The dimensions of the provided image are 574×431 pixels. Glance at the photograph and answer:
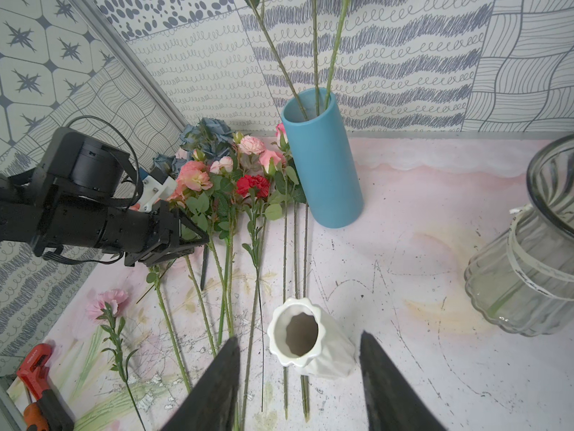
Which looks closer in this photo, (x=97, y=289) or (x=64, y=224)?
(x=64, y=224)

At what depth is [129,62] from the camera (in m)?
0.668

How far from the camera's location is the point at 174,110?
0.788 meters

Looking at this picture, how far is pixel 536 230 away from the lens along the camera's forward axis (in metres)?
0.191

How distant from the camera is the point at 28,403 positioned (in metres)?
0.479

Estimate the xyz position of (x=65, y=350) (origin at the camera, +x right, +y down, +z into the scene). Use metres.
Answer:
(-0.460, 0.261, 0.527)

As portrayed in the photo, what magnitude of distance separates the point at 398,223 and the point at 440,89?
9.67 inches

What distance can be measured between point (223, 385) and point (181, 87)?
2.578 feet

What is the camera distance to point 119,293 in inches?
20.42

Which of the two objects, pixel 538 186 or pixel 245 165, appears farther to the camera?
pixel 245 165

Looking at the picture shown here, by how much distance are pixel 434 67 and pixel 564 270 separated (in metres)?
0.357

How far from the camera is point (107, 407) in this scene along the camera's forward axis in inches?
16.90

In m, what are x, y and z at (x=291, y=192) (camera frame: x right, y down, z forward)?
(0.011, -0.044, 0.488)

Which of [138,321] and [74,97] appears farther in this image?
[74,97]

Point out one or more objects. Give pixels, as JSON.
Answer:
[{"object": "glass vase", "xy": [558, 253]}]

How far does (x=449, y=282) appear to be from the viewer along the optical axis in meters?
0.337

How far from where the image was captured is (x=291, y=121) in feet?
1.062

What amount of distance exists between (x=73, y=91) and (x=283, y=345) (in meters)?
0.739
